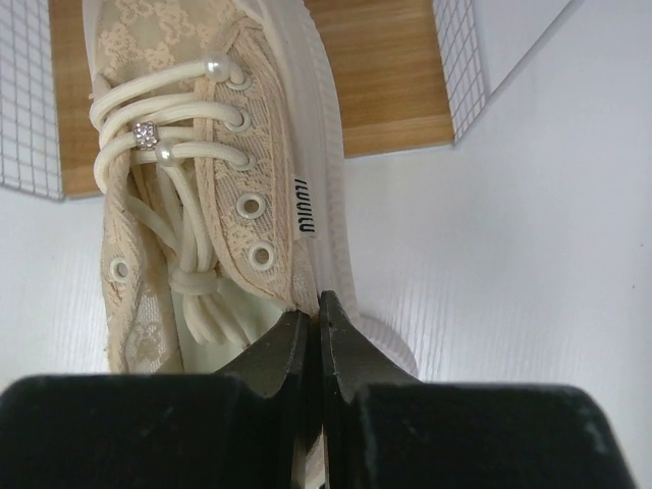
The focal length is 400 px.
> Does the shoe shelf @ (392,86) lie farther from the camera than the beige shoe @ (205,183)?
yes
